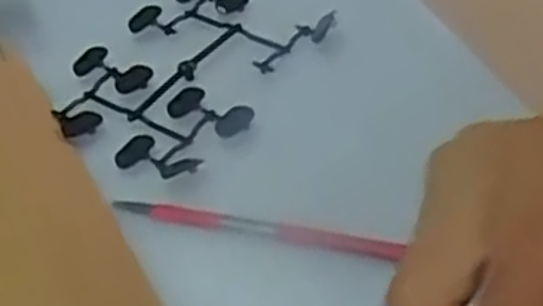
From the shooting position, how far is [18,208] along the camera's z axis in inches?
16.70

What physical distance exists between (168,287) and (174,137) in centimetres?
8.6

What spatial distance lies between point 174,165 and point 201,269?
0.06m

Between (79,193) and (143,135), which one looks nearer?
(143,135)

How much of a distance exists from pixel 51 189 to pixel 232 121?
10.2cm

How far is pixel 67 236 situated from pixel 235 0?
0.15 m

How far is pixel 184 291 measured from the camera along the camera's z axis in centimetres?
32.2

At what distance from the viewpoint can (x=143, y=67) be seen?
16.53 inches

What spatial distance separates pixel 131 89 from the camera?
0.41 m

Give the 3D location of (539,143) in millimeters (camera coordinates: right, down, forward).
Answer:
(69, -2, 224)

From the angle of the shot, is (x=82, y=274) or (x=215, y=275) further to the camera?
(x=82, y=274)

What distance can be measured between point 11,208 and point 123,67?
8.5cm

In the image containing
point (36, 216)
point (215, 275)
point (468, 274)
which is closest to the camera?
point (468, 274)

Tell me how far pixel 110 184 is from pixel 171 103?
50 mm

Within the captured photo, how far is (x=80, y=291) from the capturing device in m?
0.46

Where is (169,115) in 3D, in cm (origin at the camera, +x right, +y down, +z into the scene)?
(-4.5, -1.7, 39.7)

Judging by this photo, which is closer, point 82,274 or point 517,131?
point 517,131

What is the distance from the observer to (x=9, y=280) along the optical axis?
44.0cm

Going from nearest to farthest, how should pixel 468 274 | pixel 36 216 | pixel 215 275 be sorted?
pixel 468 274, pixel 215 275, pixel 36 216

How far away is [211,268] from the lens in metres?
0.33

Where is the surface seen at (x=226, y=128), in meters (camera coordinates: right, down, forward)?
(-0.019, -0.011, 0.383)

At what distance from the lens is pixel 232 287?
325mm

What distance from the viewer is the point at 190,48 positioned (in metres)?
0.43
